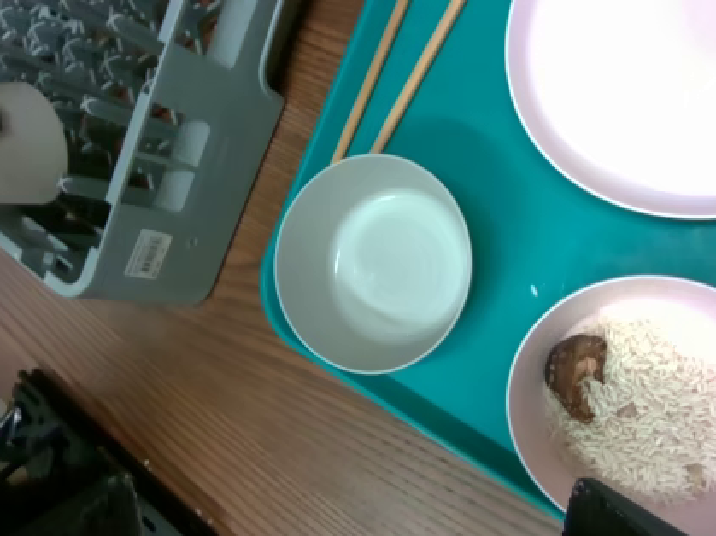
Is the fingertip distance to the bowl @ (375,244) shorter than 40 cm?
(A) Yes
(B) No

A

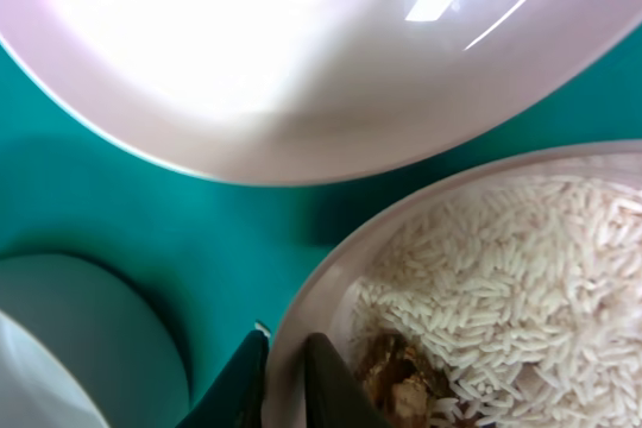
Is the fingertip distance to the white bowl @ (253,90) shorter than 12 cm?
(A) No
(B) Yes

B

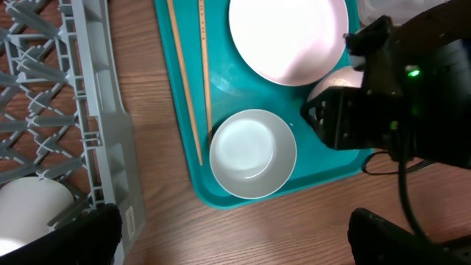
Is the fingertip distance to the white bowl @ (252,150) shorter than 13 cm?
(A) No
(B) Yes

A

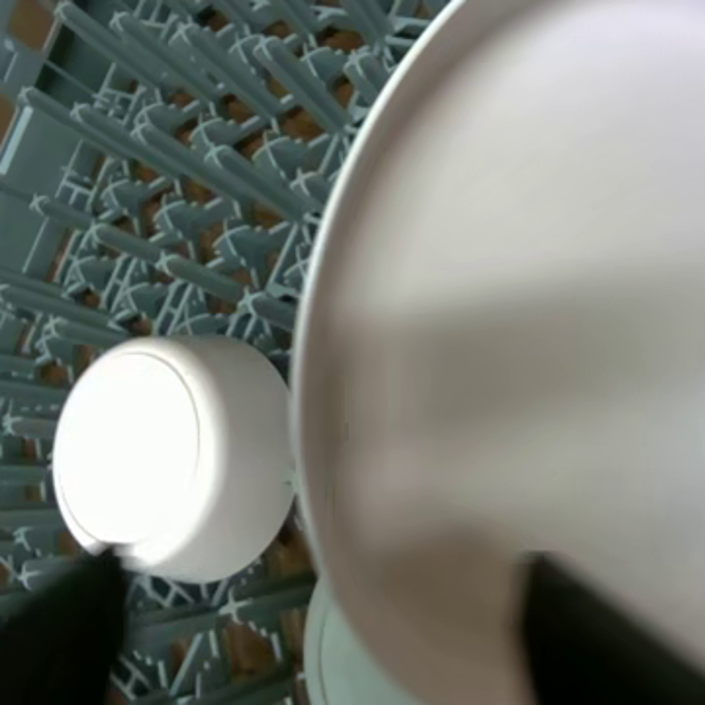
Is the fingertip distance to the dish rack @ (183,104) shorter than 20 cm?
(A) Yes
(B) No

B

